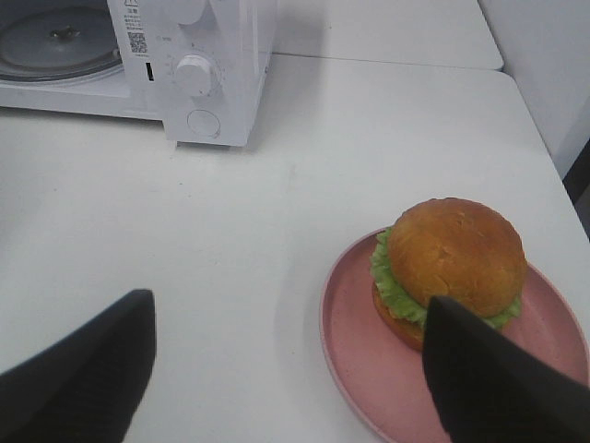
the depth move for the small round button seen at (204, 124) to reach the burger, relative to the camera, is closer
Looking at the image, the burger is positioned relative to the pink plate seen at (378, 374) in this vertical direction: up.
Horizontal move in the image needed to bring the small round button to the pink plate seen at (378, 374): right.
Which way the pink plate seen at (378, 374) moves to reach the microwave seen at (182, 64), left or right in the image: left.
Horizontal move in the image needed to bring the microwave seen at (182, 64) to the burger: right.
